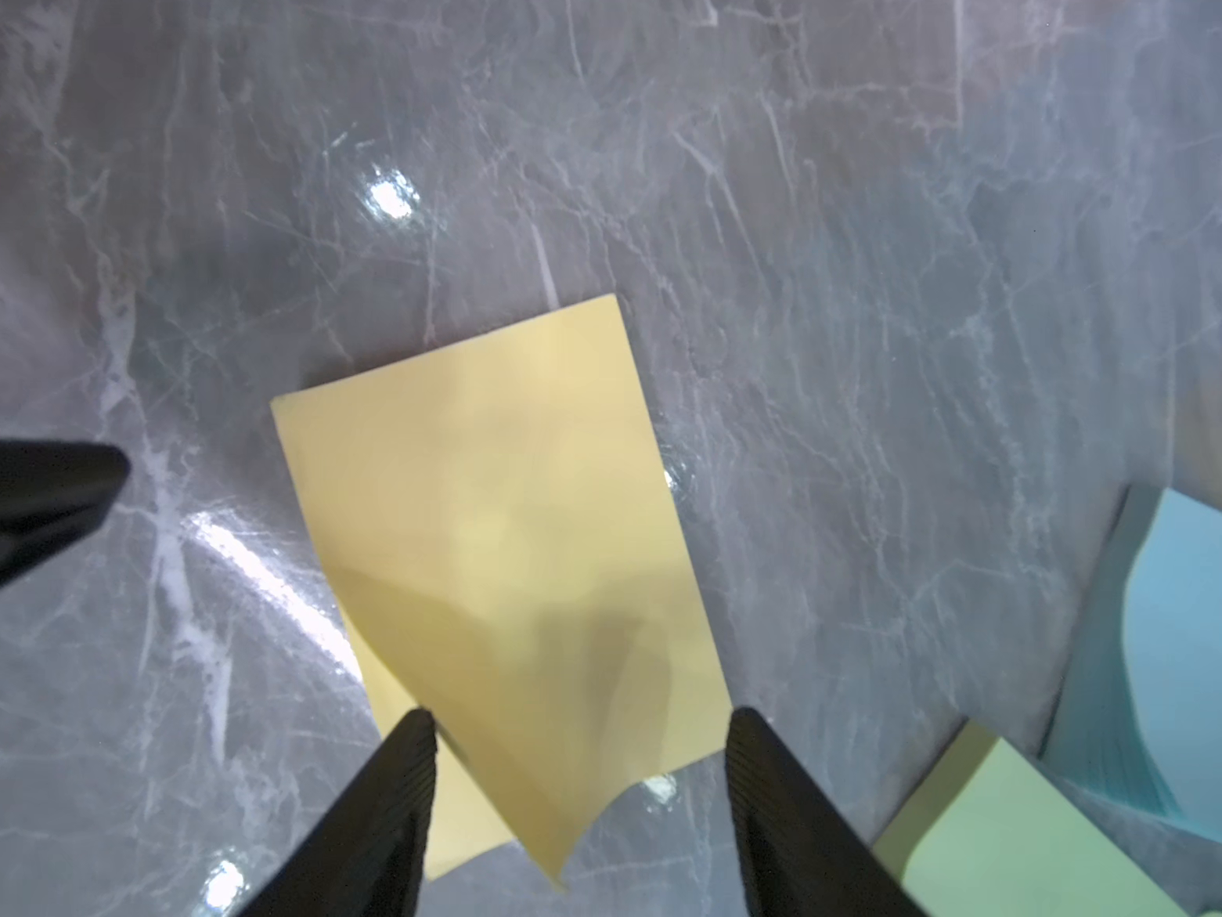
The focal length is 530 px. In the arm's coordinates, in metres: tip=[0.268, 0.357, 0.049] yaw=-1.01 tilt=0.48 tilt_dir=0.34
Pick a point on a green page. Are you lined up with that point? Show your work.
Green page: pixel (987, 846)
Where the gripper would land: (572, 670)
Gap right in the image: about 0.105 m
Gap up in the image: about -0.043 m
Image right, in the arm's axes = (cos(yaw), sin(yaw)) = (cos(-1.01), sin(-1.01)) = (0.532, -0.847)
Image up, in the arm's axes = (-sin(yaw), cos(yaw)) = (0.847, 0.532)
Move = gap right * image right + gap up * image up = 0.105 * (0.532, -0.847) + (-0.043) * (0.847, 0.532) = (0.019, -0.112) m
Target = tip + move = (0.268, 0.357) + (0.019, -0.112) = (0.287, 0.245) m
Distance to move = sqrt(0.019^2 + (-0.112)^2) = 0.114 m
Lined up (within 0.02 m)? 0.114 >= 0.02, so no
